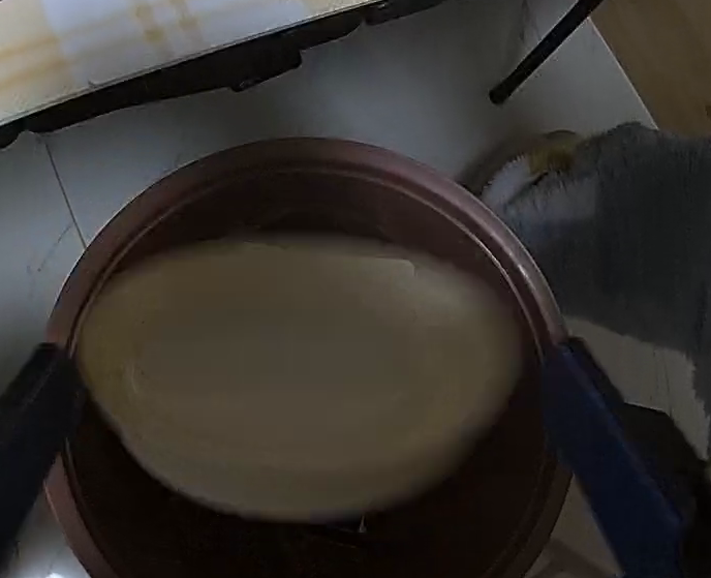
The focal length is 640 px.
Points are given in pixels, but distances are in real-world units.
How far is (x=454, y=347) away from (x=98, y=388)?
0.06m

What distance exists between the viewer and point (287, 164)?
0.987ft

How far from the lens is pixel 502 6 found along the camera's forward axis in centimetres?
82.6

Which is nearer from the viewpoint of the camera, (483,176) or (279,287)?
(279,287)

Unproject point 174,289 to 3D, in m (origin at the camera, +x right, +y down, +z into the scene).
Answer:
(-0.033, 0.001, 0.112)

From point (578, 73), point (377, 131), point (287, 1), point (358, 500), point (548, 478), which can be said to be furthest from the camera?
point (578, 73)

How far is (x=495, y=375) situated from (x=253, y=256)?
5.0cm

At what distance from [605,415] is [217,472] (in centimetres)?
6.2

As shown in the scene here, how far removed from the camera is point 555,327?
1.067ft

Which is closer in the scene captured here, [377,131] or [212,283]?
[212,283]

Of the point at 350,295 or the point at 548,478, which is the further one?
the point at 548,478

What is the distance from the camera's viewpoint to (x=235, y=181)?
29.5cm

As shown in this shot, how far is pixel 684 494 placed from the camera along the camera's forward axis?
2.79 inches

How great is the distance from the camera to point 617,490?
0.265 ft

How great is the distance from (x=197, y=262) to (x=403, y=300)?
3.9 cm

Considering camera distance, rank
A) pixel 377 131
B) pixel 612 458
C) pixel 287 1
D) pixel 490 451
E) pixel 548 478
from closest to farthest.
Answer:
pixel 612 458, pixel 287 1, pixel 548 478, pixel 490 451, pixel 377 131

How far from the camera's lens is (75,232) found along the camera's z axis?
57.9 cm

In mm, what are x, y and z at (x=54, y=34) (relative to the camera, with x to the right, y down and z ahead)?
(-64, -52, 115)

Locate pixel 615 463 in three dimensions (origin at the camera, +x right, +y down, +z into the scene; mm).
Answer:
(36, 26, 82)

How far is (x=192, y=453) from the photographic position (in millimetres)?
102

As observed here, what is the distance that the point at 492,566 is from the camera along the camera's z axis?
0.30 m

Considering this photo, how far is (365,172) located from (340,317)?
20.8cm

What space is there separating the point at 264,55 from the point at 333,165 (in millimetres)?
169
